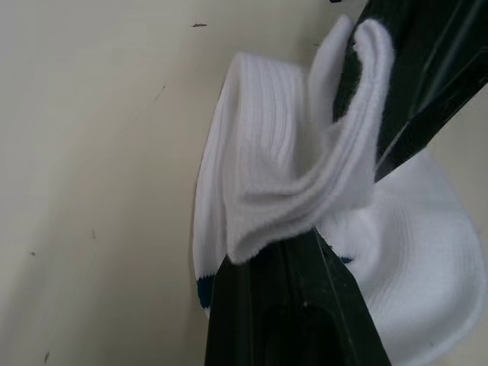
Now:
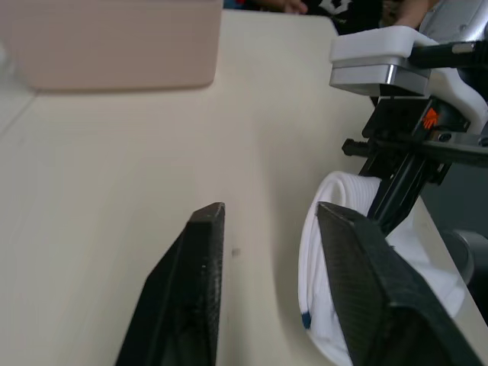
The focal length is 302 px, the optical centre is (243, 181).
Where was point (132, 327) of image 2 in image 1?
on the gripper
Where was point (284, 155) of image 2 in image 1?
out of view
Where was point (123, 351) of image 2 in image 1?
on the gripper
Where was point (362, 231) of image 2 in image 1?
on the gripper
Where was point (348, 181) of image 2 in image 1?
moved
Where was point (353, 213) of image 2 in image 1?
on the gripper
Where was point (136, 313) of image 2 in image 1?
on the gripper
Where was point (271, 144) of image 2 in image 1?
out of view
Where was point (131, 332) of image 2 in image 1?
on the gripper
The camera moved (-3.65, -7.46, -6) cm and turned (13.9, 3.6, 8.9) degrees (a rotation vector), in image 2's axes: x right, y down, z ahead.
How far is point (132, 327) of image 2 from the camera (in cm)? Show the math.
Match in image 1: it moves with the camera, so can't triangulate
Estimated depth ≈ 5.7 cm
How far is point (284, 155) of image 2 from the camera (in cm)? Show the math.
Match in image 1: out of view, so can't triangulate
Estimated depth ≈ 29.0 cm
